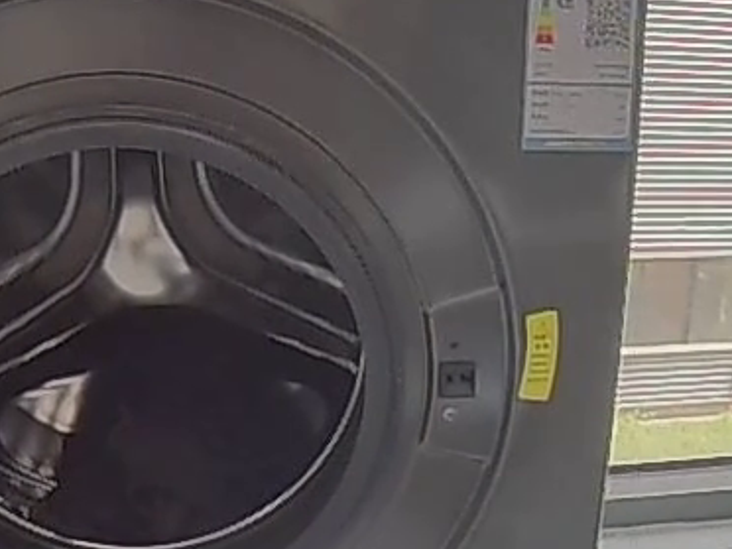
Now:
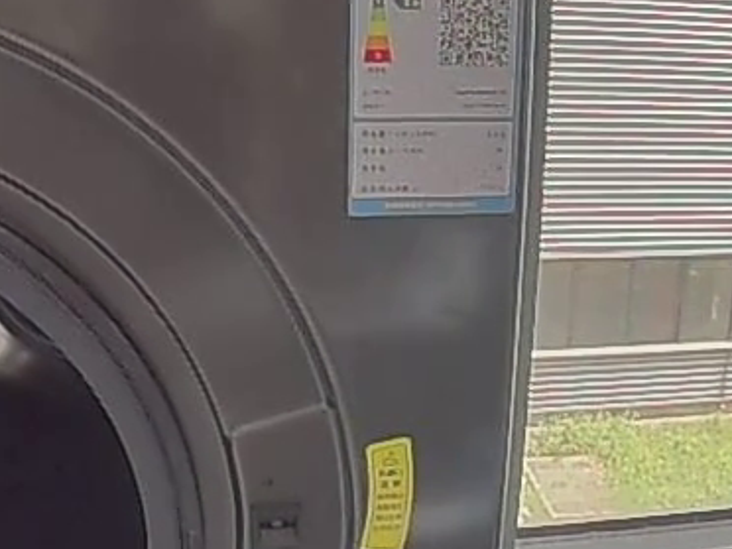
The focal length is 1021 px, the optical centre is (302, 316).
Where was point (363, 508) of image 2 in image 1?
[521, 365]
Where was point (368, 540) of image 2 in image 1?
[525, 389]
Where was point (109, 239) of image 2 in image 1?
[352, 163]
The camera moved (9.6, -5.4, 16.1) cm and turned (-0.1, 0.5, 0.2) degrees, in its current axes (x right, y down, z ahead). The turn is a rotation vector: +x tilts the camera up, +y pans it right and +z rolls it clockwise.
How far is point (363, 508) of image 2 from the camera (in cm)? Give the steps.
In image 1: (521, 365)
Lens distortion: small
Corrected for the turn = (521, 365) rotated by (0.1, -0.5, -0.2) degrees = (512, 362)
Disparity in x = 512 - 363 = 149 px
Pixels from centre = 512 - 302 = 210 px
Depth = (focal length * move right - pixels from centre * move ahead) / disparity = (1021 * 9.6 - 210 * 16.1) / 149 = (9801.6 - 3381) / 149 = 6420.6 / 149 = 43.1 cm
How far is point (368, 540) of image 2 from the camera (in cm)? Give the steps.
In image 1: (525, 389)
Lens distortion: small
Corrected for the turn = (525, 389) rotated by (0.1, -0.5, -0.2) degrees = (516, 386)
Disparity in y = 386 - 540 = -154 px
Pixels from centre = 386 - 316 = 70 px
Depth = (focal length * move down - pixels from centre * move ahead) / disparity = (1021 * (-5.4) - 70 * 16.1) / (-154) = (-5513.4 - 1127) / (-154) = -6640.4 / (-154) = 43.1 cm
